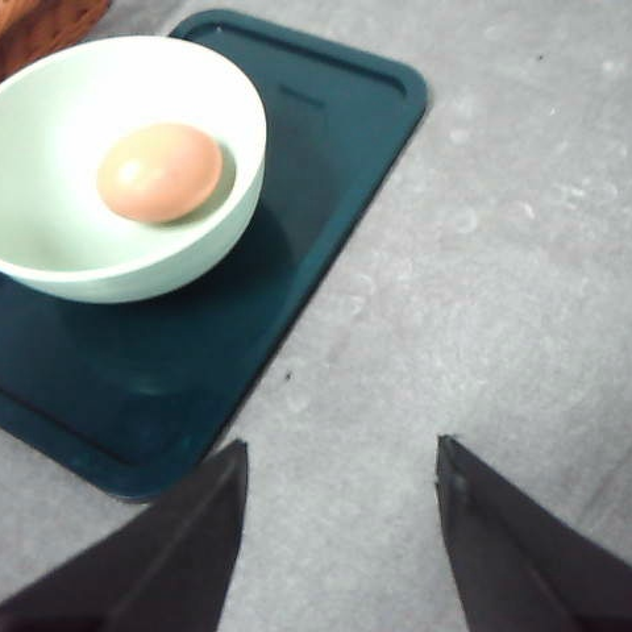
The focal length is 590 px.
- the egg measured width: 5.6 cm.
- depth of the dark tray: 25.7 cm.
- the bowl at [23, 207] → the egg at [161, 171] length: 6.4 cm.
